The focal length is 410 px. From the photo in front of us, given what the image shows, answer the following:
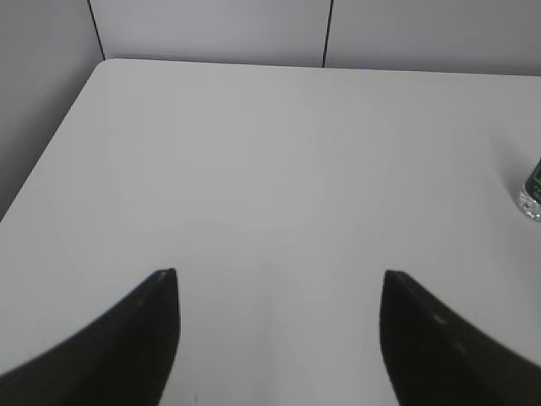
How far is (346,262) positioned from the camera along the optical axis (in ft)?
1.408

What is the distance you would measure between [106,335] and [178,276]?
1.107 feet

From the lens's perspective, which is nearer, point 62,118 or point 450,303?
point 450,303

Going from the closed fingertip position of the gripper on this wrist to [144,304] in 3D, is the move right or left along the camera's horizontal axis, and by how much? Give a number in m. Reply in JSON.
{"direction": "left", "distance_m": 0.031}

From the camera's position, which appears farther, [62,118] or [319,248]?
[62,118]

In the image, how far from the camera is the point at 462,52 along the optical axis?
0.744m

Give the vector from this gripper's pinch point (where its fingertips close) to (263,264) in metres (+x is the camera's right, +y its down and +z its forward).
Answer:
(-0.010, 0.045, 0.303)

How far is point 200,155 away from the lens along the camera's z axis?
1.770 feet

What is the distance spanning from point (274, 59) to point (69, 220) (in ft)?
1.495

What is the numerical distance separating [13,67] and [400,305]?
57.6 cm

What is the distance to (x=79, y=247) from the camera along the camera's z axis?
0.429 meters

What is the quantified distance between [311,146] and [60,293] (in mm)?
340

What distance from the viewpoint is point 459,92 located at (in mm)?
669

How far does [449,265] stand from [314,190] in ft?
0.549

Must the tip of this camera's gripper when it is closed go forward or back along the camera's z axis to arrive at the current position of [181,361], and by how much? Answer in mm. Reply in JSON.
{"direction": "forward", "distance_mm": 231}

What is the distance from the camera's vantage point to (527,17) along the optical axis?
27.64 inches

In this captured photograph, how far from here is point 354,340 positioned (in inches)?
14.58

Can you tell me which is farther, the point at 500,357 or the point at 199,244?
the point at 199,244

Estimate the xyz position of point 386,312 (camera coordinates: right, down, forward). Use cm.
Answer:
(3.1, 3.3, 11.3)

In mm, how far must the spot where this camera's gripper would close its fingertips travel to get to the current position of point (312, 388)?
257

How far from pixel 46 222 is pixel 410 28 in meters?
0.628

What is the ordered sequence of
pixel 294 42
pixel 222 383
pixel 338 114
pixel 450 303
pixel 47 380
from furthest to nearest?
pixel 294 42
pixel 338 114
pixel 450 303
pixel 222 383
pixel 47 380

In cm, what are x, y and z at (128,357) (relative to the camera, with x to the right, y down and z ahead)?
(-2.8, 3.4, 8.4)

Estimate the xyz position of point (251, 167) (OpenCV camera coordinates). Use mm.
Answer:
(-24, -28, 528)

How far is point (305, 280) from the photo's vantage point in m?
0.412

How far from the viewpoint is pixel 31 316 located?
37.4cm

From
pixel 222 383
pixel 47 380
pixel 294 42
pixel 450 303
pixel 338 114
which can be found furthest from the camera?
pixel 294 42
